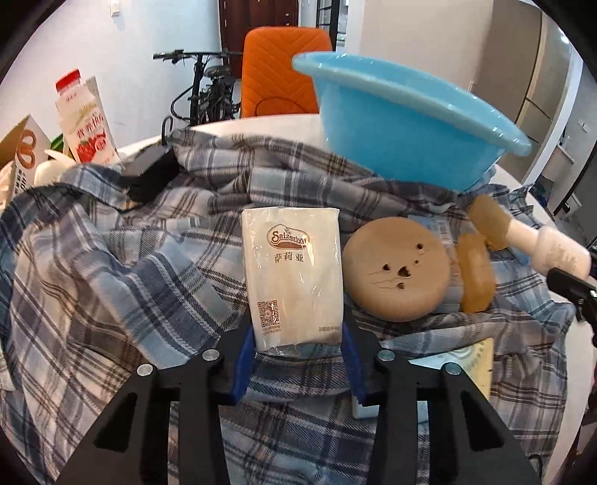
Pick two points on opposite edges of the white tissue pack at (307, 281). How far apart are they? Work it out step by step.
Real size ~ 4.8 cm
Edges: (246, 285), (342, 279)
Size in the image = sqrt((342 - 246)**2 + (285 - 279)**2) = 96 px
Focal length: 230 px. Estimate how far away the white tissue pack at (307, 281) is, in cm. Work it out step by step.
Depth = focal length * real size / size in the image = 230 * 4.8 / 96 = 11.5 cm
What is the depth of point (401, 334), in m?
0.141
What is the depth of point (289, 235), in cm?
11.7
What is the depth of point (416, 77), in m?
0.264
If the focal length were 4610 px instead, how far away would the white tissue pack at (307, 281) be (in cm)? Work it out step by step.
Depth = focal length * real size / size in the image = 4610 * 4.8 / 96 = 230.5 cm
